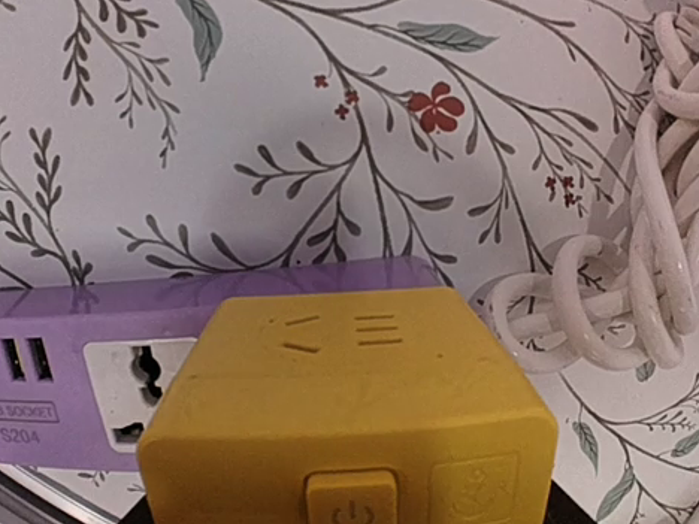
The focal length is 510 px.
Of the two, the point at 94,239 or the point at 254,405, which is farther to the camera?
the point at 94,239

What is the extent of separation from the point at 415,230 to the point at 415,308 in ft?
0.167

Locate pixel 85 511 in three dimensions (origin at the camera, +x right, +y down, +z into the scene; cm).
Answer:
(-10.4, 10.2, 17.0)

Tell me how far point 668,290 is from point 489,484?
0.087m

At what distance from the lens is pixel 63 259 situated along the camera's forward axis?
5.67 inches

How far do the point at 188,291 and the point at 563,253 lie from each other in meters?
0.107

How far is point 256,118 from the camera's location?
138 millimetres

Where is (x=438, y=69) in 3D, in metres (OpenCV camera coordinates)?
(0.026, -0.055, 0.138)

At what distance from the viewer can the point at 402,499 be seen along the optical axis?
0.065 meters

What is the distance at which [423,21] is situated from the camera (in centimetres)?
13.4

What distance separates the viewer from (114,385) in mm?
123

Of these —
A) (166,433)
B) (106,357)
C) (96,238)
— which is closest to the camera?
(166,433)

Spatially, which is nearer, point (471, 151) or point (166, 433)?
point (166, 433)

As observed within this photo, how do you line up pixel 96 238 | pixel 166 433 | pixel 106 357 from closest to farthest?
1. pixel 166 433
2. pixel 106 357
3. pixel 96 238

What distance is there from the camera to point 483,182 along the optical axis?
0.480 feet

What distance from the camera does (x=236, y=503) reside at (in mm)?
65

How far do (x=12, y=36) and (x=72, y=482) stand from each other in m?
0.160

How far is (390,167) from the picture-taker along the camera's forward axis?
0.144 metres

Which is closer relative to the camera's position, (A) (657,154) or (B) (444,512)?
(B) (444,512)

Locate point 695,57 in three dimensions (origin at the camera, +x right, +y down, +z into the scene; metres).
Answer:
(0.107, -0.061, 0.123)

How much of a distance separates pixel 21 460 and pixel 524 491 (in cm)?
14.2

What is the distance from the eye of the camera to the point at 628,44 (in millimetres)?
138

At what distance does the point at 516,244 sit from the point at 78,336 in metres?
0.128
